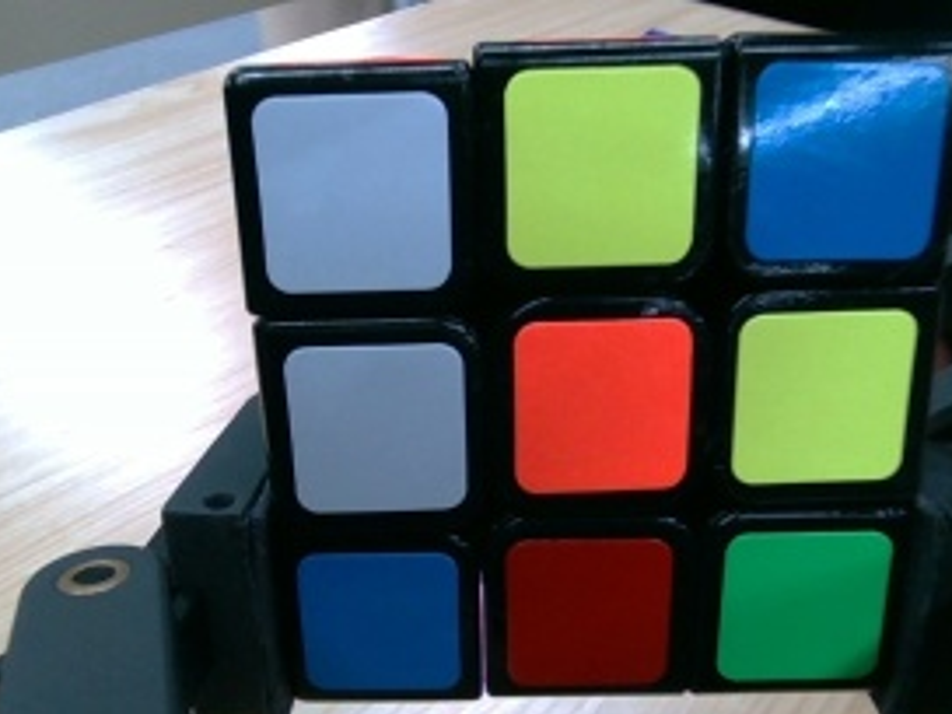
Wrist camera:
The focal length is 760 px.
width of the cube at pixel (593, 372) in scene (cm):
1.7
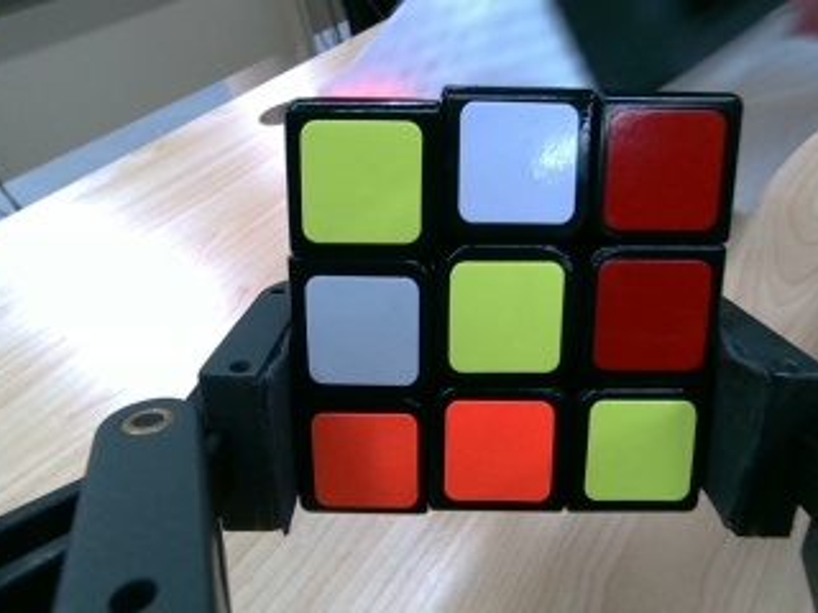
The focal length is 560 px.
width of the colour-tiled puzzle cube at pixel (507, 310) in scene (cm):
6.2
